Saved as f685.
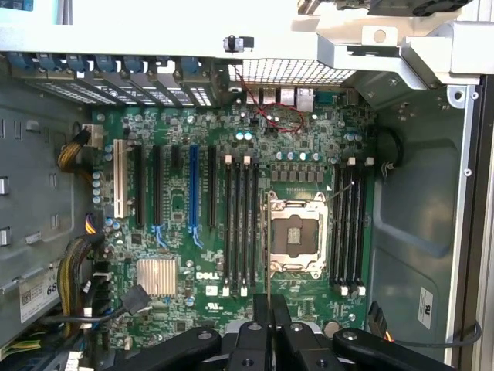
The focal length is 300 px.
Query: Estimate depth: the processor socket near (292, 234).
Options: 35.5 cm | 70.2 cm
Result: 35.5 cm
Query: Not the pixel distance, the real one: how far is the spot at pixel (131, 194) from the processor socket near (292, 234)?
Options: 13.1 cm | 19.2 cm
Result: 19.2 cm
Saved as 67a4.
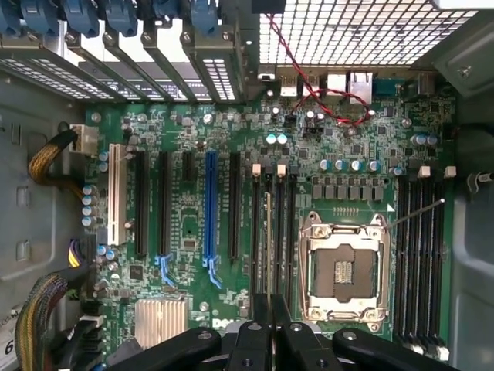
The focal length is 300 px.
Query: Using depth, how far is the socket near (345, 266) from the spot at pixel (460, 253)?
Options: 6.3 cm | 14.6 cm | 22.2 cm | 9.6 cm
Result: 9.6 cm
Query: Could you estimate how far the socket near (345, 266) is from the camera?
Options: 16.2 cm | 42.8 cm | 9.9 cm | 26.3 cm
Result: 26.3 cm
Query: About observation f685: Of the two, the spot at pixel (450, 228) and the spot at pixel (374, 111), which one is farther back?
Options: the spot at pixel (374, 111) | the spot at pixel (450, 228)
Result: the spot at pixel (374, 111)
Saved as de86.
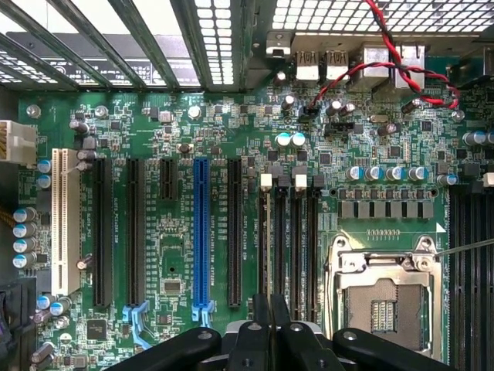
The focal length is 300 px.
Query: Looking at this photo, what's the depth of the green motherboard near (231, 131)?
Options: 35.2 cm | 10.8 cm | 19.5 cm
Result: 19.5 cm
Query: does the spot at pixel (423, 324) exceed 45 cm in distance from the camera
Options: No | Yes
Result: No
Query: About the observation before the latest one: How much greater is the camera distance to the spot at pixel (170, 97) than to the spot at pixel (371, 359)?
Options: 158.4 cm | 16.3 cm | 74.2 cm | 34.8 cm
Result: 16.3 cm
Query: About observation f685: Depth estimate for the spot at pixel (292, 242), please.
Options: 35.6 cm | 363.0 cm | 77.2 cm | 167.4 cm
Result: 35.6 cm
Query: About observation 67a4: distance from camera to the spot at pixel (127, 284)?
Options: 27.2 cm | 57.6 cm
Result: 27.2 cm
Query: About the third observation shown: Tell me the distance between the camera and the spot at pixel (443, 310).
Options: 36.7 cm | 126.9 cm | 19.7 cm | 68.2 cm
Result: 19.7 cm
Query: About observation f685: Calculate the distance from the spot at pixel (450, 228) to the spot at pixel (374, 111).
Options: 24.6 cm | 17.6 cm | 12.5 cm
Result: 17.6 cm
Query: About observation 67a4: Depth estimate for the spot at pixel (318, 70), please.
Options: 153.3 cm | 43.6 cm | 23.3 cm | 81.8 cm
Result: 23.3 cm
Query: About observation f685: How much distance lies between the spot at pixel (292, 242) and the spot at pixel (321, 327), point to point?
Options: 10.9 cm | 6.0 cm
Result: 10.9 cm
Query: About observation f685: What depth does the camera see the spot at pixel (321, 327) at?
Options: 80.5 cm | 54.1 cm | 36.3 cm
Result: 36.3 cm
